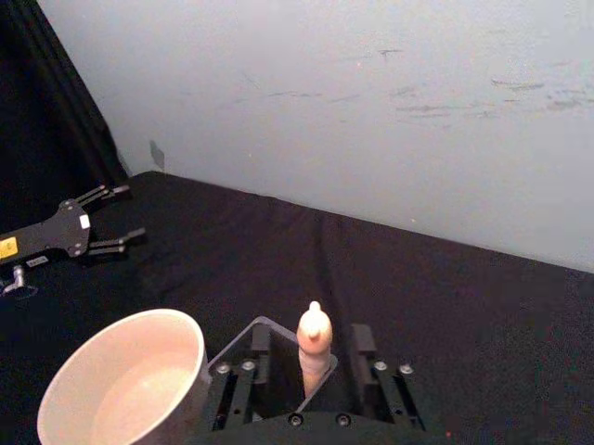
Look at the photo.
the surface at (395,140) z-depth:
42.2 centimetres
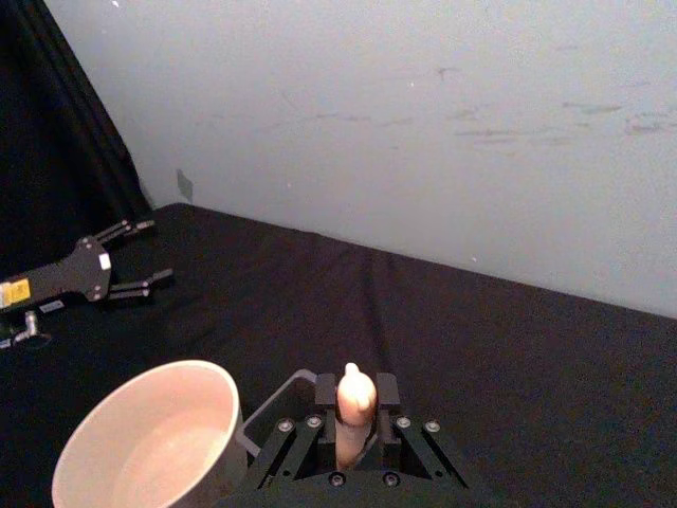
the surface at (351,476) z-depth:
10.1 centimetres
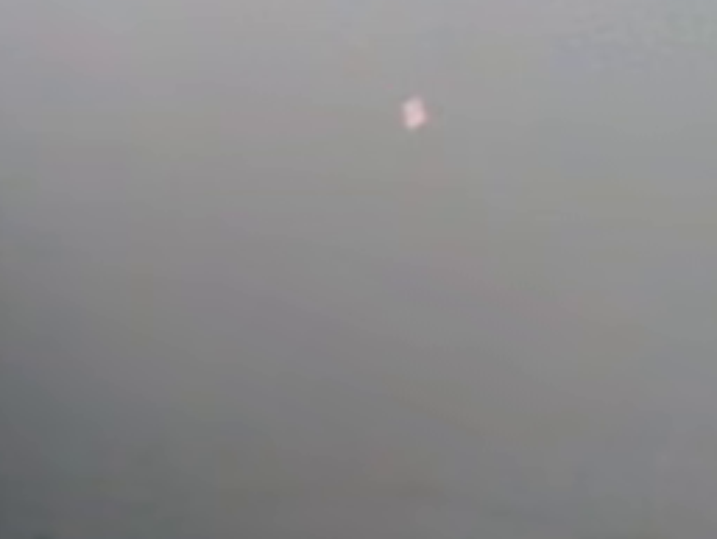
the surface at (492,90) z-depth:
46.0 centimetres
